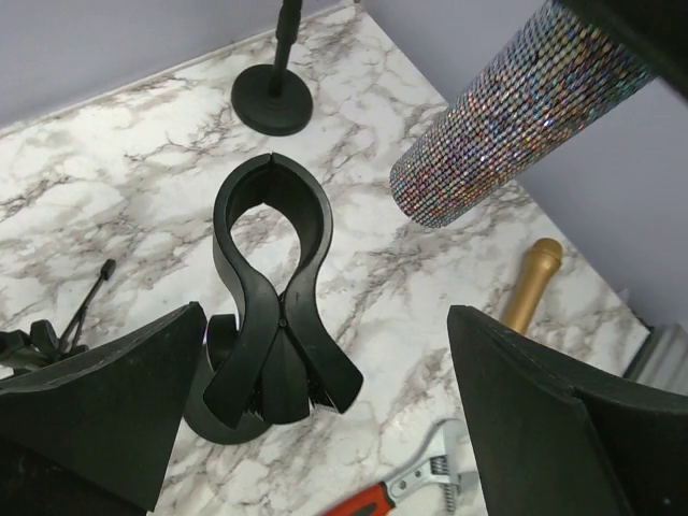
What is the depth gap between the gripper fingertips and the red-handled adjustable wrench, along the approach direction only? Answer in a sentence.
The approach depth from the fingertips to the red-handled adjustable wrench is about 1.7 in.
With 0.95 in more along my pointing direction, would I still be short of the glitter microphone near (560, 74)?
yes
In the left-right direction, how far is the glitter microphone near (560, 74) from the fingers? Answer in a sentence.
The TCP must translate sideways to align with the glitter microphone near (560, 74), by 2.7 in right.
How far across, left or right, is the red-handled adjustable wrench from the jaws? Answer in a sentence.
With respect to the gripper tips, the lateral displacement of the red-handled adjustable wrench is 4.0 in right.
